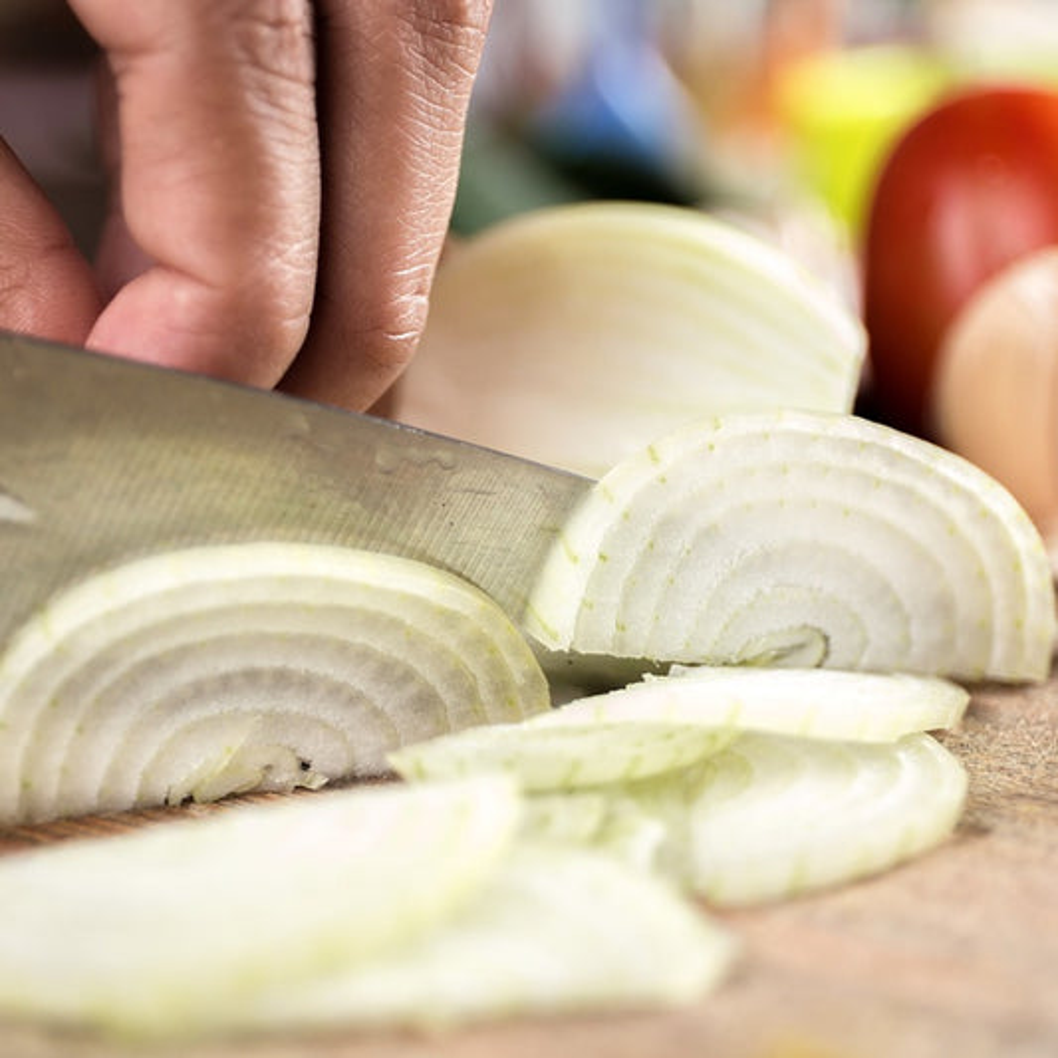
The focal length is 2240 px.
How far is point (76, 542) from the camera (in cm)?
28.5
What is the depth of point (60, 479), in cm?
28.3
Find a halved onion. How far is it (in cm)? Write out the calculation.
Pixel: (800, 554)
Opposite edges: (554, 546), (1047, 566)
Apparent size = √((1047 − 554)² + (566 − 546)²) = 493 px
Real size ≈ 7.0 cm
Distance = focal length × real size / apparent size = 2240 × 7.0 / 493 = 31.8 cm
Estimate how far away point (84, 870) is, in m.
0.245
